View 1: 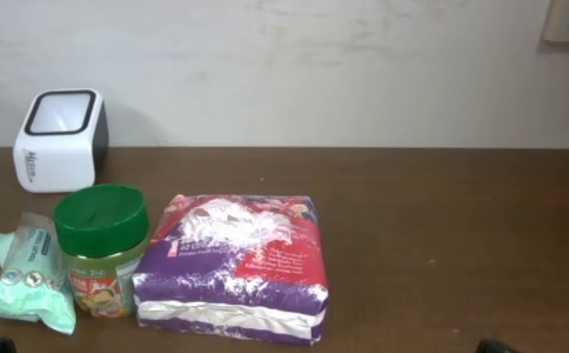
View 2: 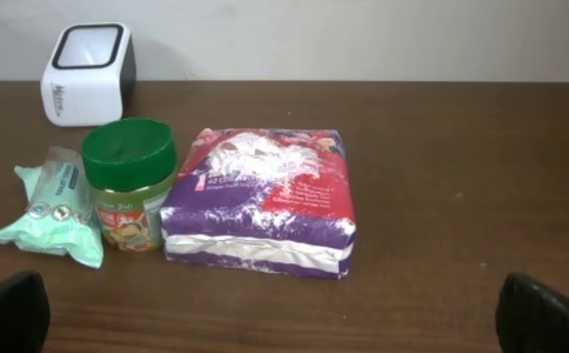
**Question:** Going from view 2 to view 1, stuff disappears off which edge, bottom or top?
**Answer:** Bottom

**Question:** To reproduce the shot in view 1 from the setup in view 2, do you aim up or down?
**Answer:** Up

